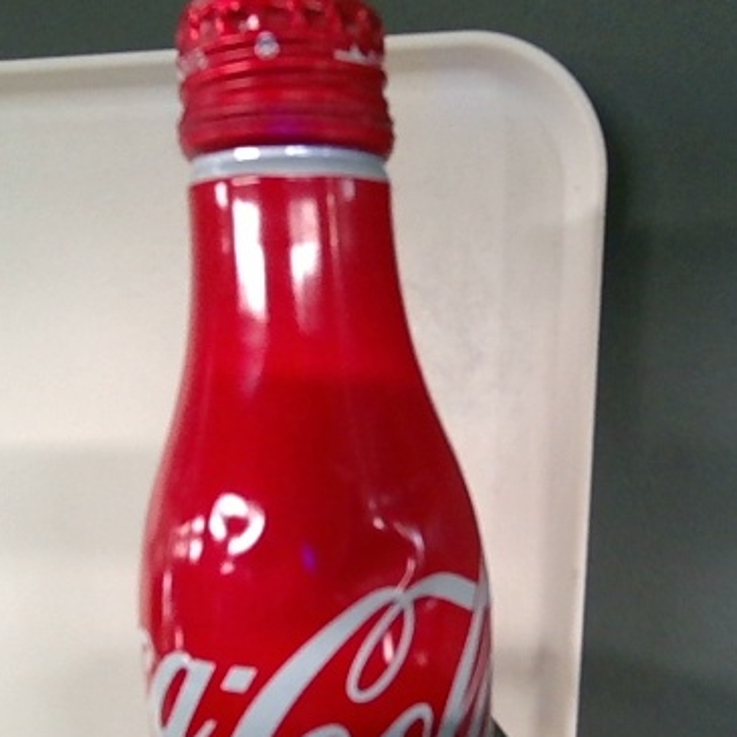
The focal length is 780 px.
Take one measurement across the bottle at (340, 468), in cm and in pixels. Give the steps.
True size ≈ 4.0 cm
Edge pixels: (157, 472), (456, 467)
Size in the image = sqrt((456 - 157)^2 + (472 - 467)^2) = 299 px
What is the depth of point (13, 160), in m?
0.224
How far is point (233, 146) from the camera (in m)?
0.095
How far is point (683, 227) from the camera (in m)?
0.194
